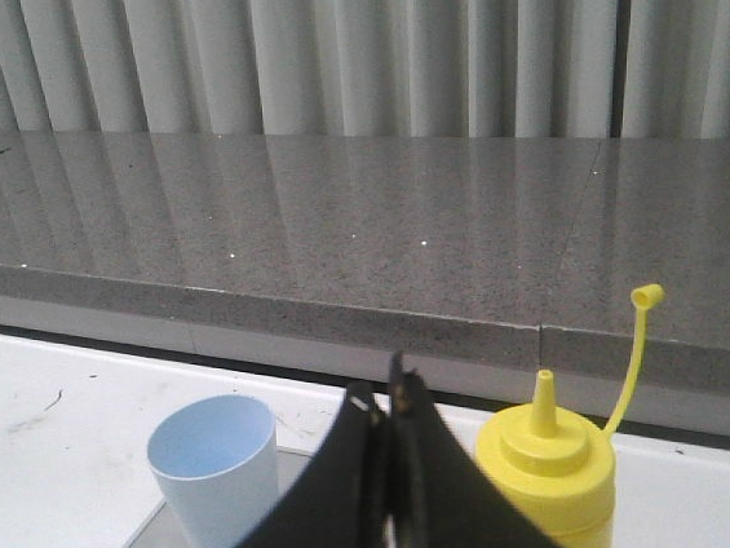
- Camera distance of the surface at (122, 58) in centimeters? Leave out the unit.
= 137.0
- What's the depth of the surface at (570, 516) in this frame in centimeters? Leave out the unit.
= 27.1
- I want to know how far the surface at (124, 65) is from the surface at (611, 61). Measure in centimeters. Leave out the unit.
= 99.1
- Please compare the surface at (611, 61) and the surface at (726, 394) and say which is nearer to the camera.
= surface at (726, 394)
- which is nearer, the surface at (124, 65) or the surface at (712, 1)
= surface at (712, 1)
- the surface at (419, 189) further than 60 centimeters from cam
= yes
- Work out how far the surface at (712, 1) is from the surface at (570, 516). Measure in centimeters. Leave out the unit.
= 91.1
